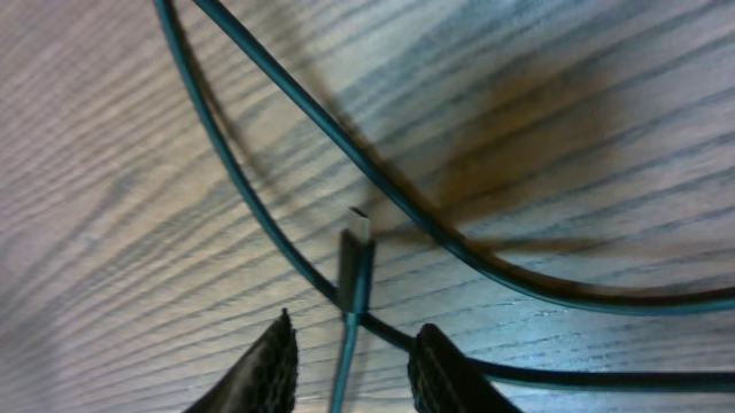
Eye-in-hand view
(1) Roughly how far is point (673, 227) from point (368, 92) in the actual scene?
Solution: 3.6 inches
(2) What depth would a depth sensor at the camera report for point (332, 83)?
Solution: 4.6 inches
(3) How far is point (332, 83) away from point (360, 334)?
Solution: 3.6 inches
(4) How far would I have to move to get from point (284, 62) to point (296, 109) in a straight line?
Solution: 0.6 inches
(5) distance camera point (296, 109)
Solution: 4.8 inches
